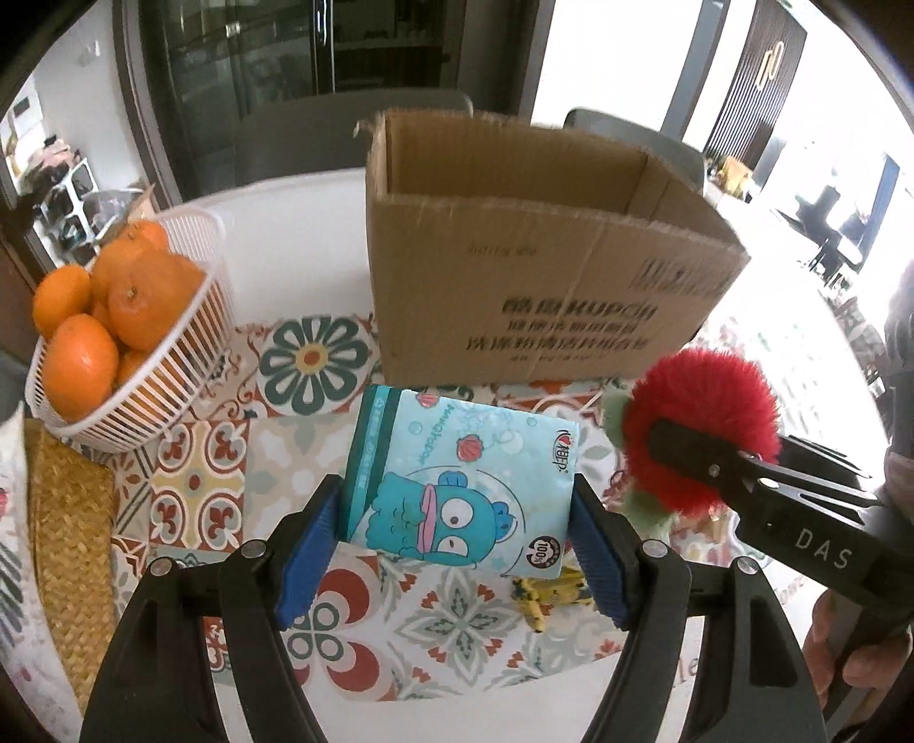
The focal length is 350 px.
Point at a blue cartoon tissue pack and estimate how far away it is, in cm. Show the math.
Position in the image: (458, 483)
Opposite edges: (444, 564), (475, 403)
Span in pixels = sqrt((475 - 444)**2 + (564 - 403)**2) = 164 px
Real span ~ 4.9 cm
Distance = focal length * real span / span in pixels = 350 * 4.9 / 164 = 10.5 cm
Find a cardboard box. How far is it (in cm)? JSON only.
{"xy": [525, 251], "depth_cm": 14.6}
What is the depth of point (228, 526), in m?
0.190
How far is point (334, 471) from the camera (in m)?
0.219
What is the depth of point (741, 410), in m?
0.102
